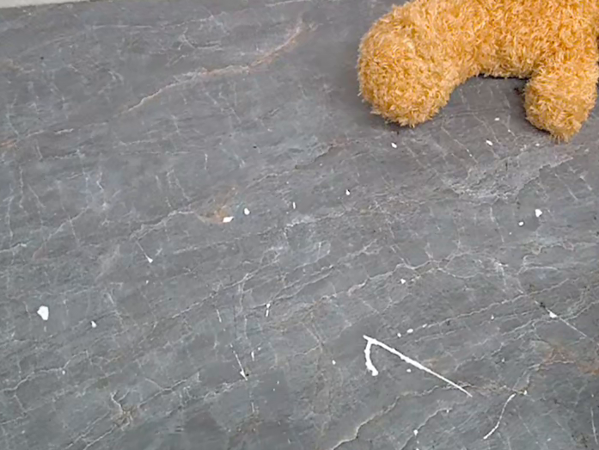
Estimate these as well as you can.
**What's the depth to pixel x=168, y=133 in centimeters?**
I'd say 45.2 cm.

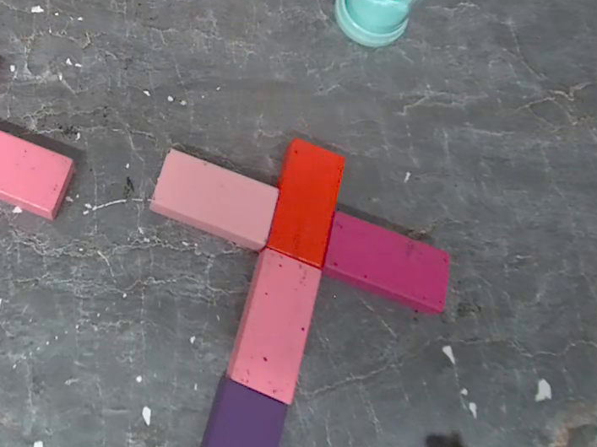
**What's the depth to pixel x=543, y=423 in centimeters?**
I'd say 32.9 cm.

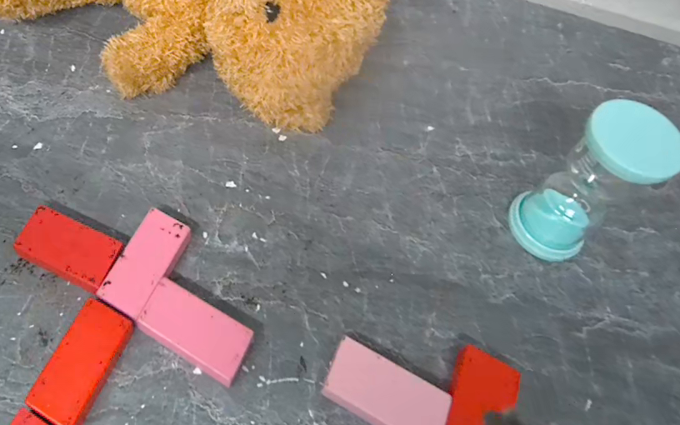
**What's the depth to pixel x=221, y=352 in centimeters?**
I'd say 31.1 cm.

